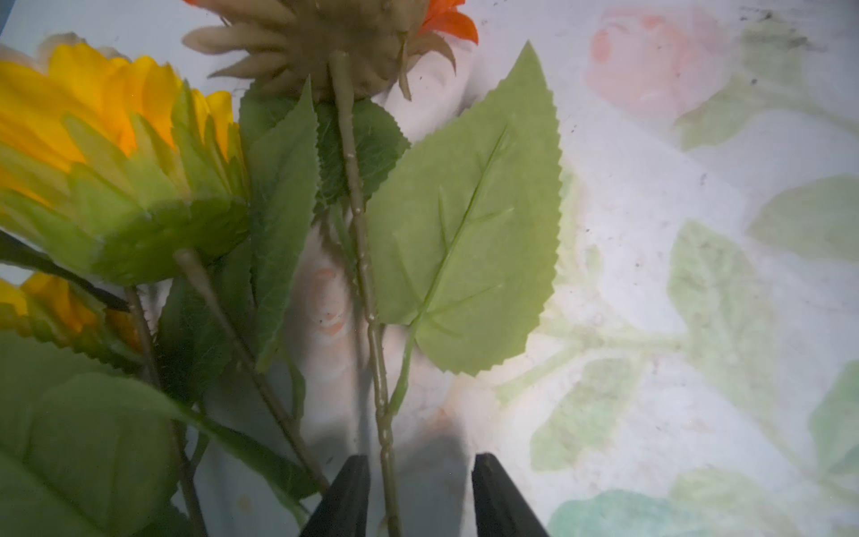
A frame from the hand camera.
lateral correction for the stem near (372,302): left
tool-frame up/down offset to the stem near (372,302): up by 38 mm
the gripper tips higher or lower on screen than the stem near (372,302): lower
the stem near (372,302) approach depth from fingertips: 25 mm
